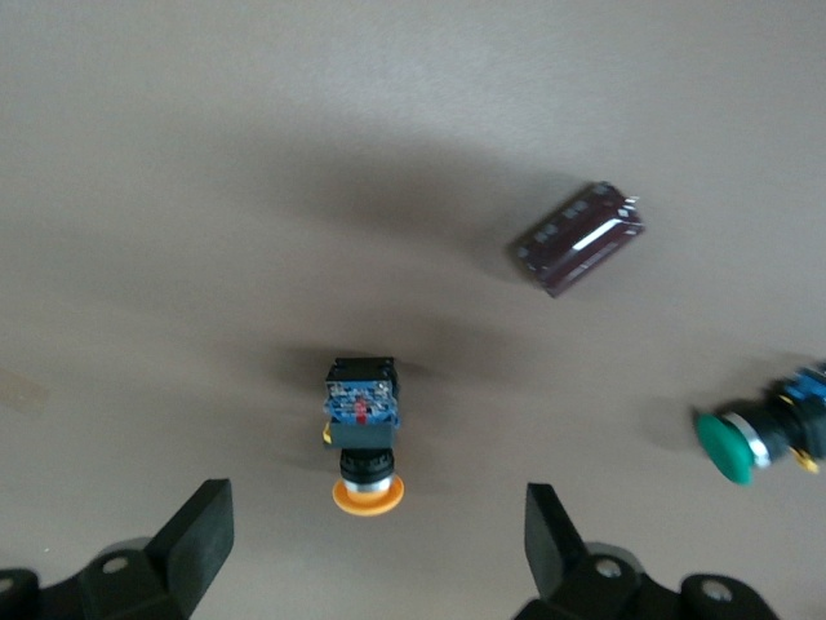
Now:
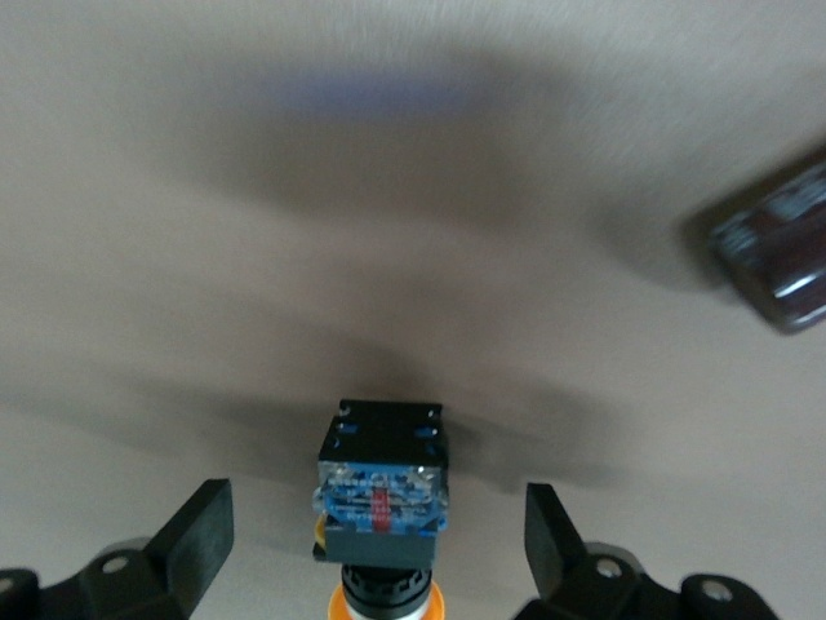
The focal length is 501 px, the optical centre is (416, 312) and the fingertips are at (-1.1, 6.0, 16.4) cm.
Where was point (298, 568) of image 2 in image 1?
[313, 479]
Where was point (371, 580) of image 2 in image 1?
[357, 459]
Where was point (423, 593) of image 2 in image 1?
[389, 469]
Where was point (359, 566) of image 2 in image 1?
[350, 449]
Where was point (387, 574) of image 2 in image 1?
[366, 454]
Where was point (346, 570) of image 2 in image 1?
[342, 456]
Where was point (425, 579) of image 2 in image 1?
[389, 460]
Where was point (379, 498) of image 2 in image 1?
[359, 402]
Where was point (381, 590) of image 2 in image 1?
[363, 464]
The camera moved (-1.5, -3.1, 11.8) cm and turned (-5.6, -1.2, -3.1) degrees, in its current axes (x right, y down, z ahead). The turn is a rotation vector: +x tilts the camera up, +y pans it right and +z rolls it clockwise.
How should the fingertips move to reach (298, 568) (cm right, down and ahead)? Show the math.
Same point in image 1: (313, 479)
Lens distortion: small
Corrected for the turn = (313, 479) rotated by (5.6, 1.2, 3.1) degrees = (319, 420)
Parallax in y = 420 - 568 = -148 px
Pixels from centre = 420 - 312 = 108 px
Depth = (focal length · move down - pixels from centre · move ahead) / parallax = (501 · (-3.1) - 108 · 11.8) / (-148) = (-1553.1 - 1274.4) / (-148) = -2827.5 / (-148) = 19.1 cm
Right of the camera = (x - centre x) · depth / focal length = (298 - 416) · 19.1 / 501 = -4.5 cm
Down from the camera = (y - centre y) · depth / focal length = (568 - 312) · 19.1 / 501 = 9.8 cm
Offset = (right, down, depth) - fingertips = (-4.5, 9.8, 19.1) - (-1.1, 6.0, 16.4) = (-3.4, 3.8, 2.7) cm
If I closed now, would that point be between the fingertips? no
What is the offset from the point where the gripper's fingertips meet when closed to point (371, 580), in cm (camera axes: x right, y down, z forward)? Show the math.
Same point in image 1: (357, 459)
Lens distortion: small
Corrected for the turn = (357, 459) rotated by (5.6, 1.2, 3.1) degrees = (362, 404)
Parallax in y = 404 - 580 = -176 px
Pixels from centre = 404 - 312 = 92 px
Depth = (focal length · move down - pixels from centre · move ahead) / parallax = (501 · (-3.1) - 92 · 11.8) / (-176) = (-1553.1 - 1085.6) / (-176) = -2638.7 / (-176) = 15.0 cm
Right of the camera = (x - centre x) · depth / focal length = (371 - 416) · 15.0 / 501 = -1.3 cm
Down from the camera = (y - centre y) · depth / focal length = (580 - 312) · 15.0 / 501 = 8.0 cm
Offset = (right, down, depth) - fingertips = (-1.3, 8.0, 15.0) - (-1.1, 6.0, 16.4) = (-0.2, 2.0, -1.4) cm
If I closed now, would that point be between the fingertips? no
